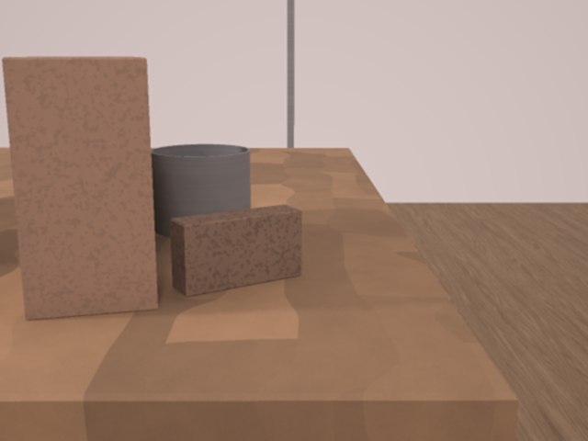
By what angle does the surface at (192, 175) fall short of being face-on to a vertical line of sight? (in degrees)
about 90 degrees

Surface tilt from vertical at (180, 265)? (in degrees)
about 0 degrees

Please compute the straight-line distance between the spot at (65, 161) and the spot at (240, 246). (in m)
about 0.100 m

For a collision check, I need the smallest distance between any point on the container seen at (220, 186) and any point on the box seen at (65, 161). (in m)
about 0.006 m

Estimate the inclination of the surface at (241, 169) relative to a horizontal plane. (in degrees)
about 90 degrees

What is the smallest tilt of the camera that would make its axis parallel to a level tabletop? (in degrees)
about 13 degrees

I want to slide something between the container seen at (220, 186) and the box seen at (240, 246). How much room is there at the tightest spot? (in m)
about 0.080 m

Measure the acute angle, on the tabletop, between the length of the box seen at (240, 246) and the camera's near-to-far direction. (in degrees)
about 58 degrees

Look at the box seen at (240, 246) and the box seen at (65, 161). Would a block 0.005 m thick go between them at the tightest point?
yes

